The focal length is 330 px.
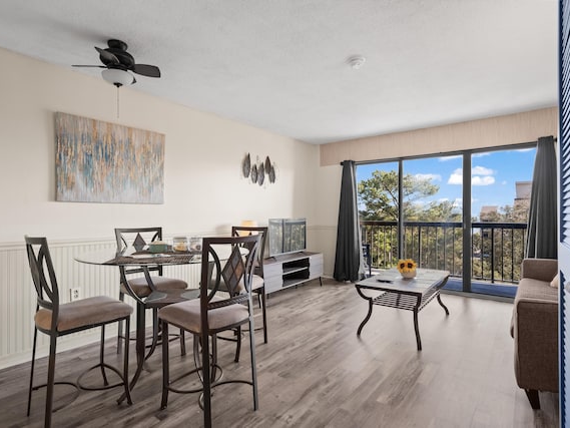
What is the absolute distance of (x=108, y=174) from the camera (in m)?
3.15

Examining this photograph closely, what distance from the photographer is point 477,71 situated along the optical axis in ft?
9.77

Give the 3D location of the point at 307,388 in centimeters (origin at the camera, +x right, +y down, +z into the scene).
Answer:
(15, 116, 220)

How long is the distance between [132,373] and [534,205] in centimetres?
457

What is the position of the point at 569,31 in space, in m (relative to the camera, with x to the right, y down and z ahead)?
(0.94, -0.60, 1.11)

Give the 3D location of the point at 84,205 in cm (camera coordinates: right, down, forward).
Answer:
(-185, -7, 301)

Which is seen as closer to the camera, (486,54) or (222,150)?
(486,54)

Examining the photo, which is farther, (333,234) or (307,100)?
(333,234)

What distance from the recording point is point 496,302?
4314 millimetres

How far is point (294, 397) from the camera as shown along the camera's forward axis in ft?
6.88

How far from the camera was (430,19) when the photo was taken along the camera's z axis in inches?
85.9

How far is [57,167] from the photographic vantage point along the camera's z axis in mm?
2812

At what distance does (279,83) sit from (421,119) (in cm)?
224

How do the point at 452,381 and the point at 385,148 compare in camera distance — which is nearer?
the point at 452,381

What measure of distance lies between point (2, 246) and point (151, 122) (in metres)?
1.76

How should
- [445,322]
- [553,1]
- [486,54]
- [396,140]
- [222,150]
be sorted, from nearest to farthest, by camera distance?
1. [553,1]
2. [486,54]
3. [445,322]
4. [222,150]
5. [396,140]

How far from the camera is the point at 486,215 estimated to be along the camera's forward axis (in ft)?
15.3

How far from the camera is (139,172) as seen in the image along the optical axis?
3.39 meters

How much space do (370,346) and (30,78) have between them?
3634 mm

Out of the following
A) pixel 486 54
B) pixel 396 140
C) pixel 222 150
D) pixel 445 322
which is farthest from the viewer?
pixel 396 140

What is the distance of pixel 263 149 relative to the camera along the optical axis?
505 centimetres

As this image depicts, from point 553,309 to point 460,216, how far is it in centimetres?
311

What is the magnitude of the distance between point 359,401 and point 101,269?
2500 millimetres
